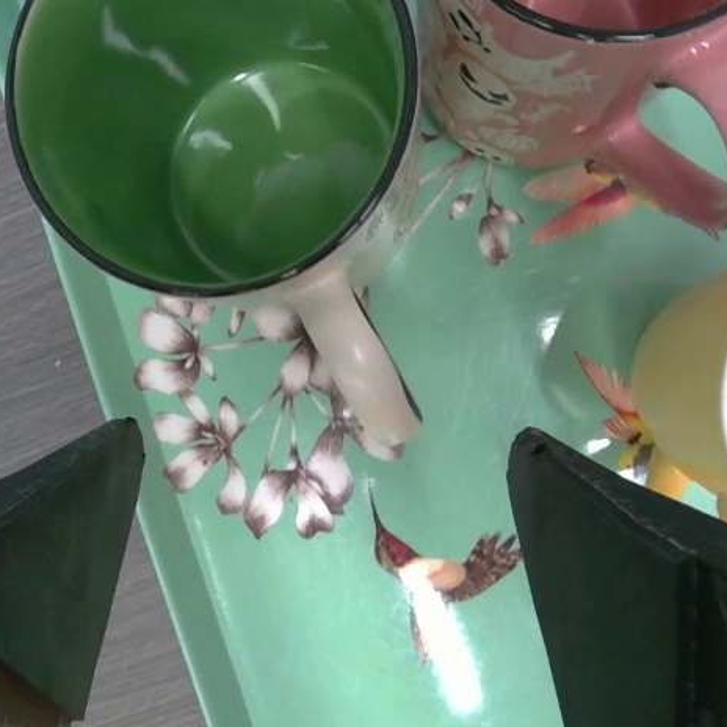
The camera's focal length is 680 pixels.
**Question:** Quick check: fingertips to the green-inside mug seen at (212, 91), along the approach axis, how far, in m? Roughly is fine.
**Answer:** Approx. 0.14 m.

**Question:** Are you pointing at the green-inside mug seen at (212, 91) closely enough that the miss is under 0.02 m? Return a boolean.
**Answer:** false

**Question:** What is the depth value of the tray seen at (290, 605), in m? Roughly is fine.
**Answer:** 0.28 m, roughly.

**Question:** Teleop check — nudging the hand 0.03 m forward, would it still be short of the pink mug seen at (552, 49)? Return a boolean.
**Answer:** true

**Question:** For alignment with the pink mug seen at (552, 49), what lateral step should the arm take, in m? Roughly is fine.
**Answer:** About 0.05 m to the right.

